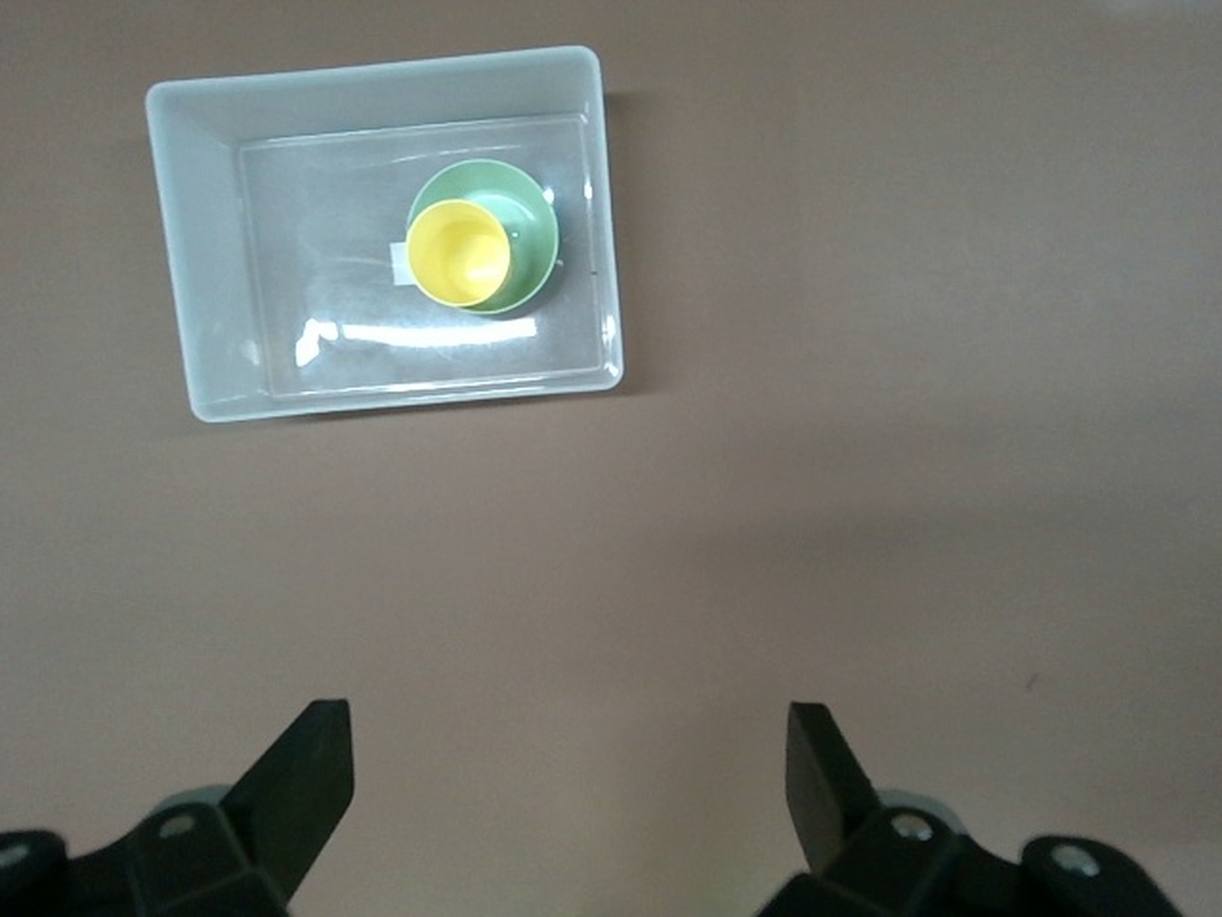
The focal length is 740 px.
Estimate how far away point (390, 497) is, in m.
0.650
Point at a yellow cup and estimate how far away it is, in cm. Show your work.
Location: (455, 237)
Opposite edges: (458, 199), (458, 306)
Span in the image = 306 − 199 = 107 px
True span ≈ 7.7 cm
Depth = focal length × true span ÷ span in the image = 740 × 7.7 ÷ 107 = 53.3 cm
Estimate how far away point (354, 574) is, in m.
0.658
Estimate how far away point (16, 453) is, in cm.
64.1
